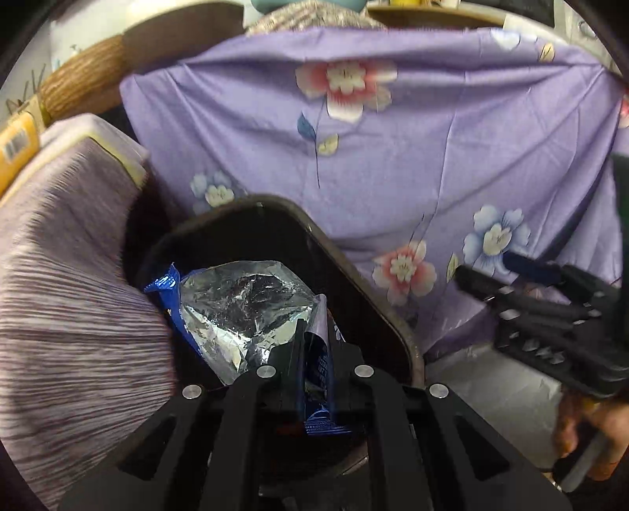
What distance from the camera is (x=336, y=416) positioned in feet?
0.21

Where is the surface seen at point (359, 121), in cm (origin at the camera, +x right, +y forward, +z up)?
(7.4, 34.7, 23.6)

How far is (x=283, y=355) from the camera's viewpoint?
0.09 m

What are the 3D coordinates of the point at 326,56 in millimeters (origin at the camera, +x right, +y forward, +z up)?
(16, 246, 291)

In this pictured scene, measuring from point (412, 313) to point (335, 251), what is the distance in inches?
12.70

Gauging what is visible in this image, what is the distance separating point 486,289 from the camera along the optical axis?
0.384ft

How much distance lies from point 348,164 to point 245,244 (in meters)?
0.22

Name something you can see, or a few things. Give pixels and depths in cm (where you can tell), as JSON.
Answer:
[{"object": "striped fabric", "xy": [67, 283]}, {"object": "purple floral cloth", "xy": [393, 157], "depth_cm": 35.4}]

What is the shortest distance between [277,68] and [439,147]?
285 millimetres

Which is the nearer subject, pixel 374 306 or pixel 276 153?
pixel 374 306

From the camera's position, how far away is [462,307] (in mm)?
374

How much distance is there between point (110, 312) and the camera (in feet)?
0.24

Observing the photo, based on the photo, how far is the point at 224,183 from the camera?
0.47m

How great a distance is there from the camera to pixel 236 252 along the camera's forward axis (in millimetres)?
330

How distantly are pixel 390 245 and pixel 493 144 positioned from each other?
0.896 feet

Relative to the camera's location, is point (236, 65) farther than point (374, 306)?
Yes

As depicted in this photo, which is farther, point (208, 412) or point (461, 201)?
point (461, 201)

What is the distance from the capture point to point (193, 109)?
1.092ft
